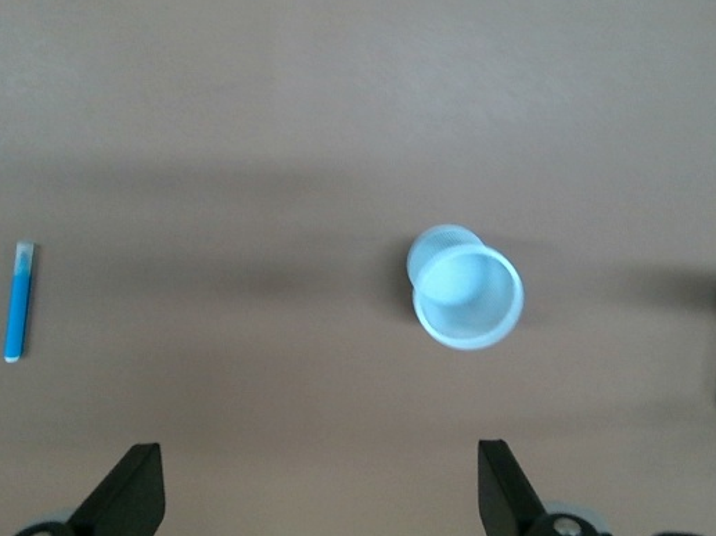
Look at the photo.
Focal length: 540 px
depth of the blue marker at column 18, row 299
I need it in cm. Around 54.9 cm
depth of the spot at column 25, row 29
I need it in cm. Around 49.1 cm
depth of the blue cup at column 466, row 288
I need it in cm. Around 54.6 cm
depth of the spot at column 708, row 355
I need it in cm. Around 56.6 cm
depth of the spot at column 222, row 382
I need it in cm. Around 58.4 cm
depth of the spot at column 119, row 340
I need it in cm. Around 57.2 cm
